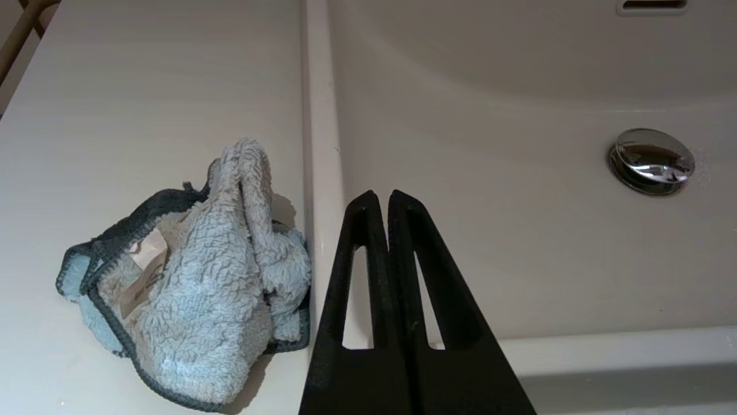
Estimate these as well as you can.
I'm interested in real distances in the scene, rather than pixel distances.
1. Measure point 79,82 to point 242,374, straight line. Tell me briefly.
Roughly 31.3 cm in a straight line.
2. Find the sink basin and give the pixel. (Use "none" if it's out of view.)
529,251
